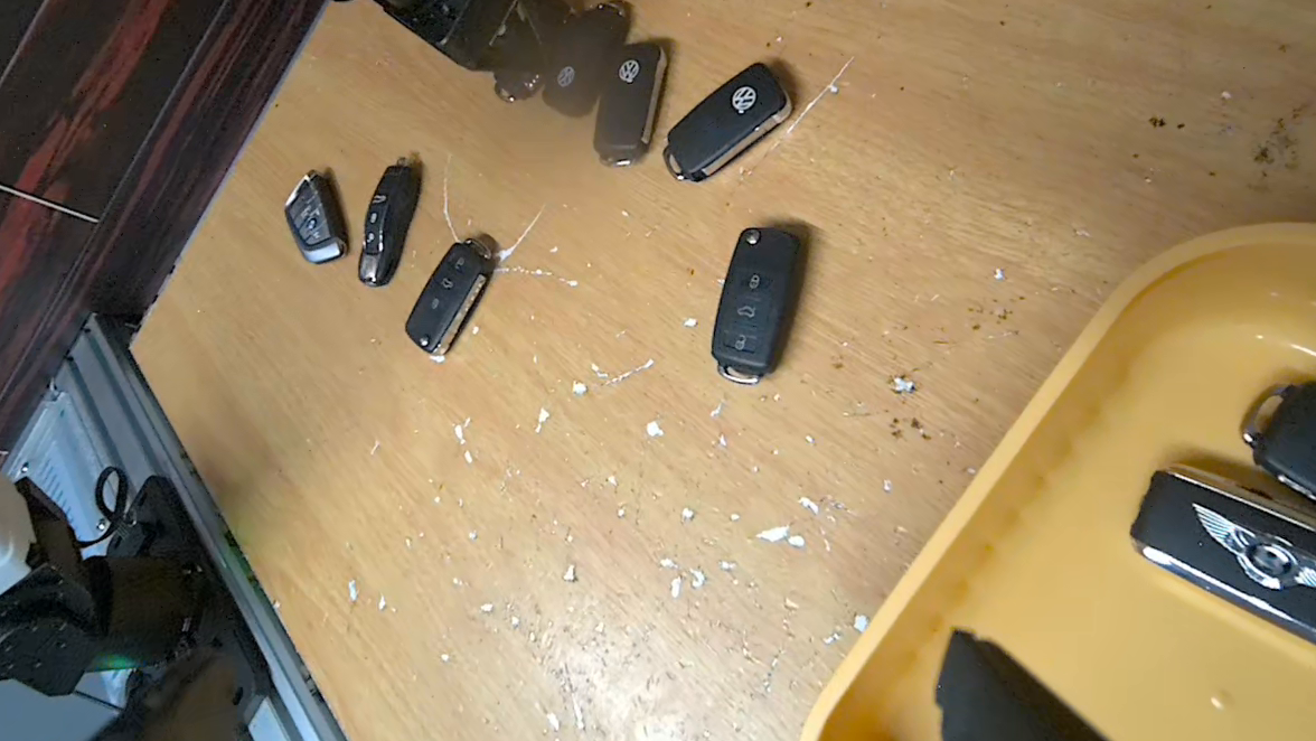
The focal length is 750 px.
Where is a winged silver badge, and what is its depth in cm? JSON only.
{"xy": [1275, 562], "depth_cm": 22.7}
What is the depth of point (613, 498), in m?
0.37
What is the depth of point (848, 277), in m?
0.34
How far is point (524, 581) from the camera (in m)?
0.39
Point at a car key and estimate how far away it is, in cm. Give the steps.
Pixel: (745, 105)
Edge pixels: (669, 167), (778, 82)
Span in the image = sqrt((778 - 669)**2 + (167 - 82)**2) = 138 px
Real span ~ 6.7 cm
Depth = focal length * real span / span in the image = 750 * 6.7 / 138 = 36.4 cm
